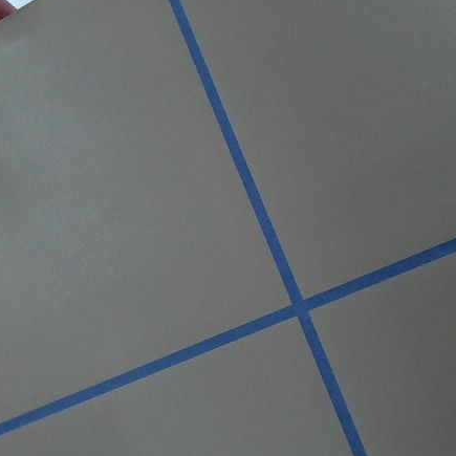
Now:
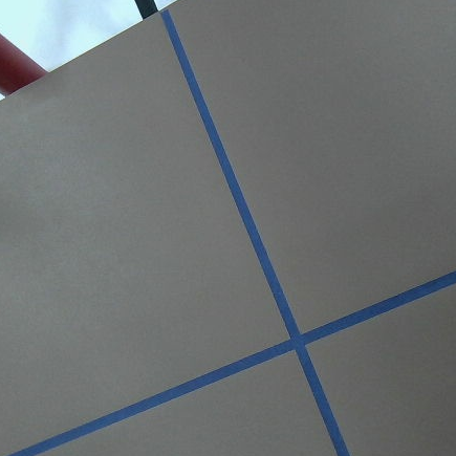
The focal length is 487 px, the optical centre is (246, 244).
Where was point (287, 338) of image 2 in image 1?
[289, 303]
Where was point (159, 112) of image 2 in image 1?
[145, 52]
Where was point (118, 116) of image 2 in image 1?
[99, 57]
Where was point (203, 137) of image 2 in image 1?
[195, 80]
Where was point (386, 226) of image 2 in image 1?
[400, 180]
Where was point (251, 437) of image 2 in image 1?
[248, 410]
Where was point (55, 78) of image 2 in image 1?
[25, 15]
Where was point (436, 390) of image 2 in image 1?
[453, 360]
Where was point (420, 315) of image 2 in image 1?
[437, 278]
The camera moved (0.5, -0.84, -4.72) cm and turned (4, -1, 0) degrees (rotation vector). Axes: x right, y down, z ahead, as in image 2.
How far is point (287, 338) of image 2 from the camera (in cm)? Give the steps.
Same point in image 1: (289, 303)
Lens distortion: small
Corrected for the turn = (289, 303) rotated by (-4, 1, 0) degrees = (298, 338)
Disparity in x = 298 - 287 = 11 px
Pixels from centre = 298 - 246 = 52 px
Depth = (focal length · move right - pixels from centre · move ahead) / disparity = (487 · 0.5 - 52 · (-4.72)) / 11 = (243.5 - (-245.44)) / 11 = 488.94 / 11 = 44.4 cm
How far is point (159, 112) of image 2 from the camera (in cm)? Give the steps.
Same point in image 1: (145, 52)
Lens distortion: small
Corrected for the turn = (145, 52) rotated by (-4, 1, 0) degrees = (156, 91)
Disparity in y = 91 - 112 = -21 px
Pixels from centre = 91 - 244 = -153 px
Depth = (focal length · move down - pixels from centre · move ahead) / disparity = (487 · (-0.84) - (-153) · (-4.72)) / (-21) = (-409.08 - 722.16) / (-21) = -1131.24 / (-21) = 53.9 cm
